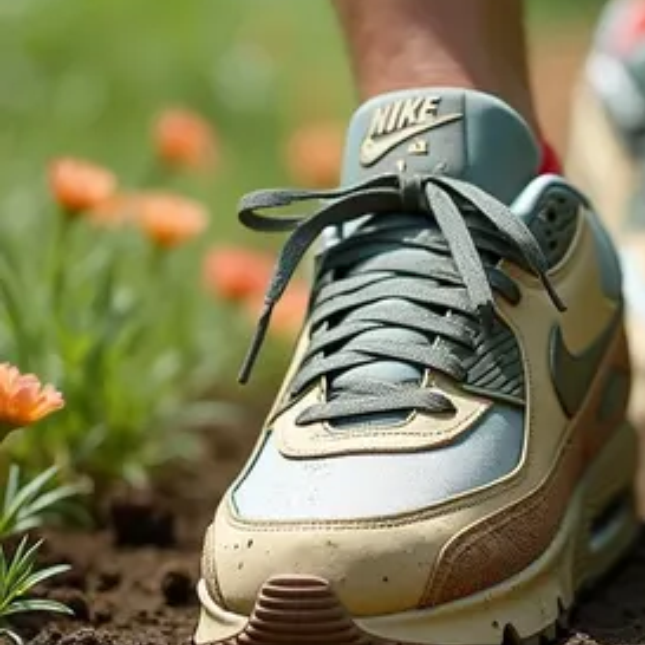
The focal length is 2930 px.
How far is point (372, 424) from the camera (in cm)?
107.5
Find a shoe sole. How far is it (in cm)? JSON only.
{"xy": [445, 624], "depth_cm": 105.0}
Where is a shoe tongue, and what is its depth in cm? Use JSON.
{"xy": [442, 140], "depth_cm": 113.3}
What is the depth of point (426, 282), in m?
1.108
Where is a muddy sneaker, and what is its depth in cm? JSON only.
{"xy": [428, 402], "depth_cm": 107.9}
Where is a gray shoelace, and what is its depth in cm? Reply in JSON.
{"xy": [393, 287], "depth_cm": 110.8}
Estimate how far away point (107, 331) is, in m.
1.282
